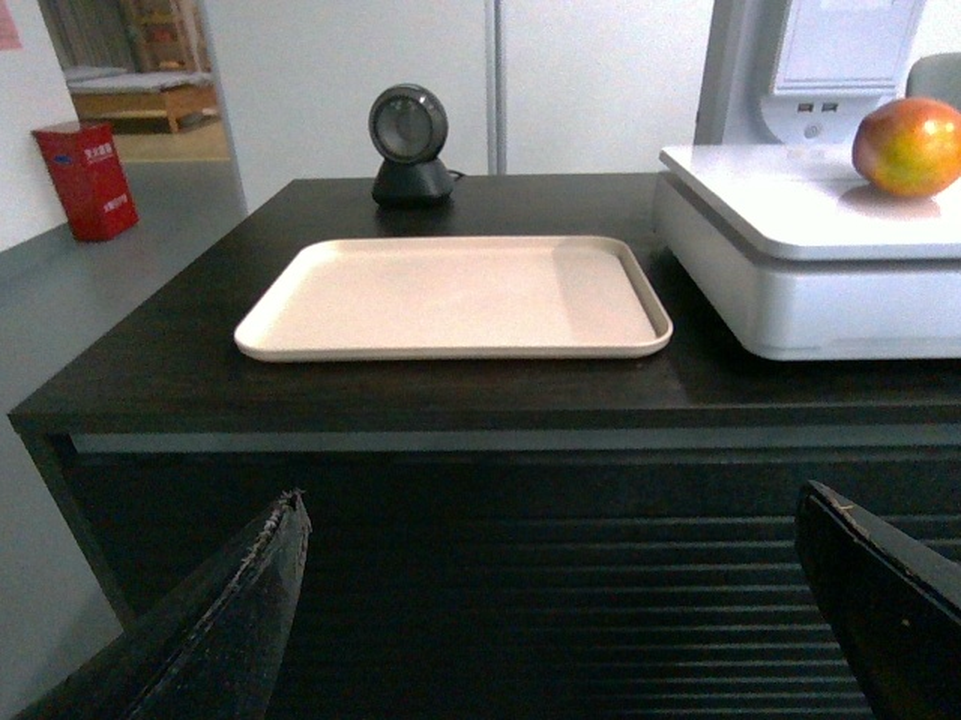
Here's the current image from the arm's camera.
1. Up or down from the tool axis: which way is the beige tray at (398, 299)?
down
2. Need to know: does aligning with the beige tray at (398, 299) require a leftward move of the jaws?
yes
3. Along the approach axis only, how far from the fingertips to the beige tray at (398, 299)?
381 mm
